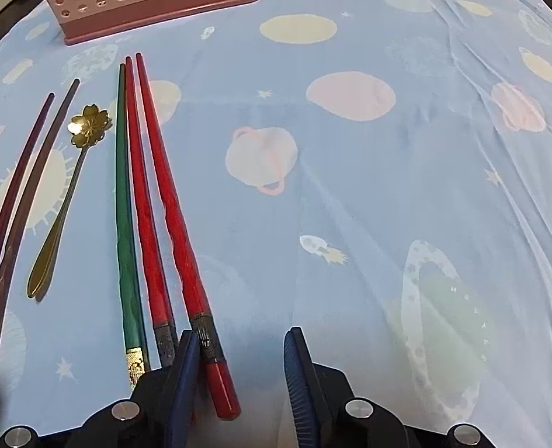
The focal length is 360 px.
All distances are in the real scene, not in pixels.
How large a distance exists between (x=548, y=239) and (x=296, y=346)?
133 millimetres

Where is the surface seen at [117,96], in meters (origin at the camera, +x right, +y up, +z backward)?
(-0.100, 0.084, -0.208)

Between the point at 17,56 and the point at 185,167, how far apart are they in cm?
28.3

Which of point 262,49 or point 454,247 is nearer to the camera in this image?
point 454,247

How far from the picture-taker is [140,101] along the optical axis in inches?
7.89

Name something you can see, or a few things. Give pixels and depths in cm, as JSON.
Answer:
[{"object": "green chopstick", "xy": [122, 210], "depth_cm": 15.8}]

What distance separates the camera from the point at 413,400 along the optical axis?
11.0cm

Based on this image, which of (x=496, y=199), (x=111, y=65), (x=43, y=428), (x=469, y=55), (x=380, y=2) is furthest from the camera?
(x=380, y=2)

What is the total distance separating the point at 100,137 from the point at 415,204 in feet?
0.56

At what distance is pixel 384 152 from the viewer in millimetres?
166

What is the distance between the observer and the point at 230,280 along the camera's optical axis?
0.14 meters

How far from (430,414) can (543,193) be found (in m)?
0.13

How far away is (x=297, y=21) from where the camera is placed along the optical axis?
23.5 centimetres

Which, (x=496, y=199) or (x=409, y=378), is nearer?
(x=409, y=378)

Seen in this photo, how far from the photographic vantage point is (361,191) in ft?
0.51

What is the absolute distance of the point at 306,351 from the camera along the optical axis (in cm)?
9.9

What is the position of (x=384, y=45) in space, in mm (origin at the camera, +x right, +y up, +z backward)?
(74, 119, -213)

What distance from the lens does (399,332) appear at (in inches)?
4.88
